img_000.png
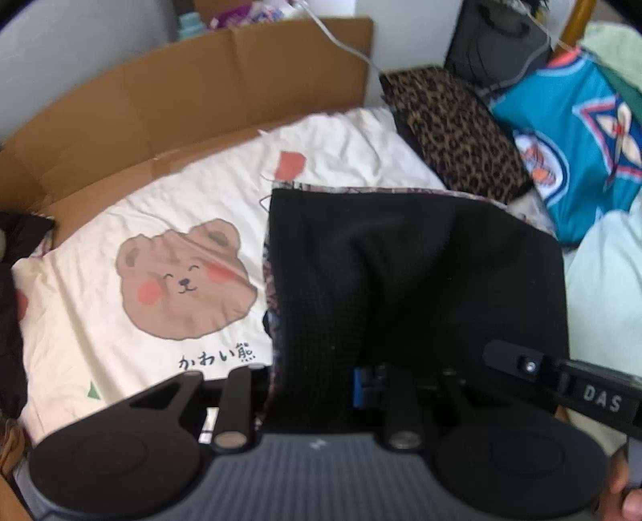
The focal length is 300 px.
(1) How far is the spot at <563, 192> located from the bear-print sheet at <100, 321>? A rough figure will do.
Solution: 781 millimetres
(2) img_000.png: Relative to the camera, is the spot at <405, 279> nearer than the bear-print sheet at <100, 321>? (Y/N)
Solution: Y
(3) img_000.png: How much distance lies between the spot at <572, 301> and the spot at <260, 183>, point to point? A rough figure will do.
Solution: 513 millimetres
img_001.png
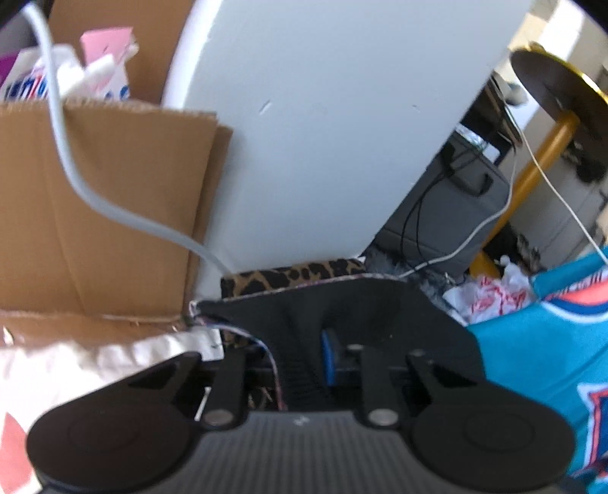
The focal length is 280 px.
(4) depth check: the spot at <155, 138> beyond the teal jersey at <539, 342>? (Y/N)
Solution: N
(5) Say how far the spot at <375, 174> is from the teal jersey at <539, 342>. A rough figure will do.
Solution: 251 millimetres
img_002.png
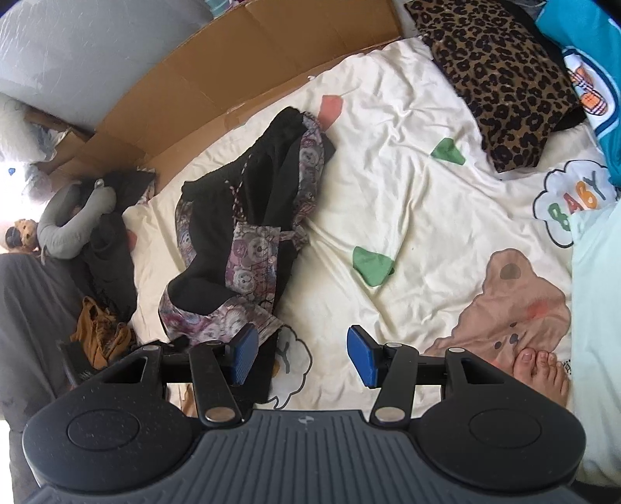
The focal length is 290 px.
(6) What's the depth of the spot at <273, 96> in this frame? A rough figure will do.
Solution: 568 millimetres
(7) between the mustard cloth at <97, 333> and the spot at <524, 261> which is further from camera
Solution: the mustard cloth at <97, 333>
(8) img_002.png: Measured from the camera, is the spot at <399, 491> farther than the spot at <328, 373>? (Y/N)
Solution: N
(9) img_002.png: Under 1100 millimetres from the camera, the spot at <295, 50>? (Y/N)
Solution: Y
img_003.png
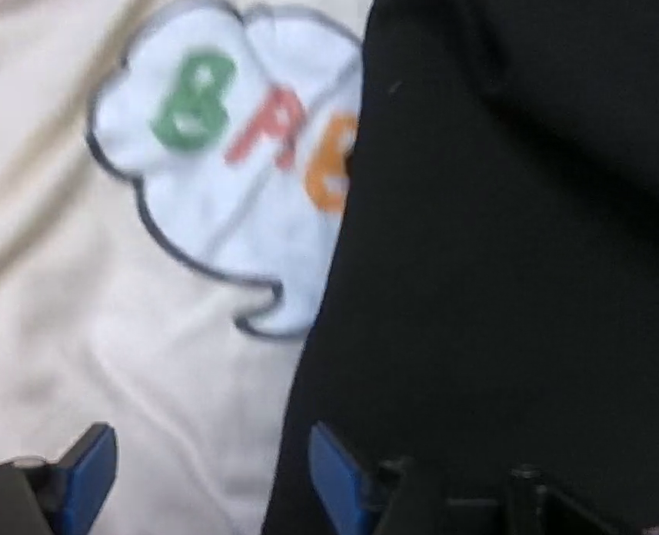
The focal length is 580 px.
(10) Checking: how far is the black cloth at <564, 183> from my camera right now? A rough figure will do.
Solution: 226 millimetres
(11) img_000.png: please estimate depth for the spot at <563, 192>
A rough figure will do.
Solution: 368 millimetres
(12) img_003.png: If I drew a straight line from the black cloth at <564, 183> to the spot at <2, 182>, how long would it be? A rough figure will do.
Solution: 220 millimetres
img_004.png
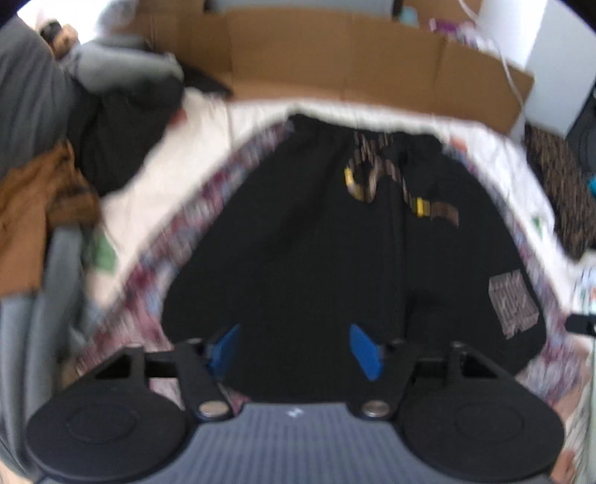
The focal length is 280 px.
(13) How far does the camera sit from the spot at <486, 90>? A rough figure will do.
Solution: 435 millimetres
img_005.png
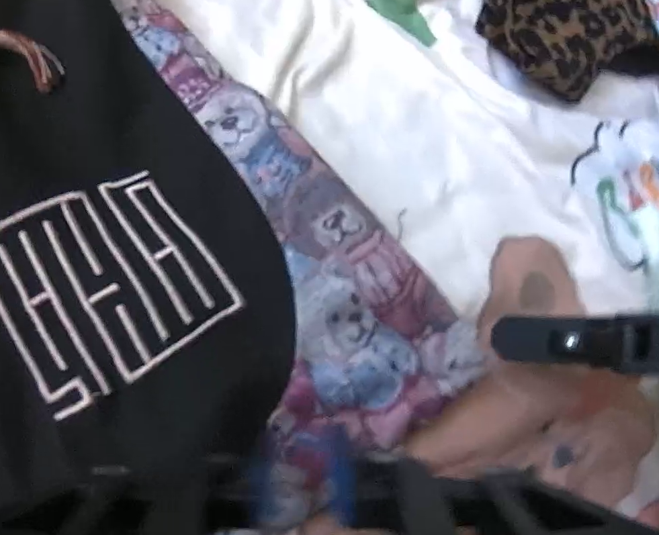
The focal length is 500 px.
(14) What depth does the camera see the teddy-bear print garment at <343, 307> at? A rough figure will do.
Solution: 240 millimetres
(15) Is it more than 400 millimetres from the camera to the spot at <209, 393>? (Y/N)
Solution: N
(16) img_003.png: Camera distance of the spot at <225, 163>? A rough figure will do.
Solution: 209 millimetres
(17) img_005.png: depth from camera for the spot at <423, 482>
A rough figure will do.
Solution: 90 millimetres
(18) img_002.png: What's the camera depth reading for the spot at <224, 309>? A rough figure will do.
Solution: 392 millimetres
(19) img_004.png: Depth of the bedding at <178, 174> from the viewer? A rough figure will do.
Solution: 374 millimetres
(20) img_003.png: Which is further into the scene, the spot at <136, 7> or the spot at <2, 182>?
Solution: the spot at <136, 7>
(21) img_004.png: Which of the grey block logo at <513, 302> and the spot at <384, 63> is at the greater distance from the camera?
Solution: the spot at <384, 63>
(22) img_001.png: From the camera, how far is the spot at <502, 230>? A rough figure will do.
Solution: 967 millimetres
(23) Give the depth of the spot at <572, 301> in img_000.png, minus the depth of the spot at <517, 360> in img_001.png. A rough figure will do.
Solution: 86 millimetres
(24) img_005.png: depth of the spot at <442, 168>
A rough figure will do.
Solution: 302 millimetres
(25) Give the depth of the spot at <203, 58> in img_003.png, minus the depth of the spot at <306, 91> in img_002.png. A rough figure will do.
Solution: -286 millimetres
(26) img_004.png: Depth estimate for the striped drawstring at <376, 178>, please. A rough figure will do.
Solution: 358 millimetres
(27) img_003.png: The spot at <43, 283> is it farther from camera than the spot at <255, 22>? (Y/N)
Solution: N
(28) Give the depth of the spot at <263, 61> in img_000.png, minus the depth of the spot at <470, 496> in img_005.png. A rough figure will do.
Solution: 308 millimetres
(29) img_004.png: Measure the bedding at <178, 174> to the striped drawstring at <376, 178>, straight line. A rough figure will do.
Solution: 287 millimetres
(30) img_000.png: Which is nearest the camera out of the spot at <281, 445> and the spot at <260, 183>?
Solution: the spot at <281, 445>
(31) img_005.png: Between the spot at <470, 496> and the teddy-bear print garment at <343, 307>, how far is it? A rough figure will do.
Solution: 158 millimetres
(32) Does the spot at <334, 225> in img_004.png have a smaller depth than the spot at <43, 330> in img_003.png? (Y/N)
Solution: N
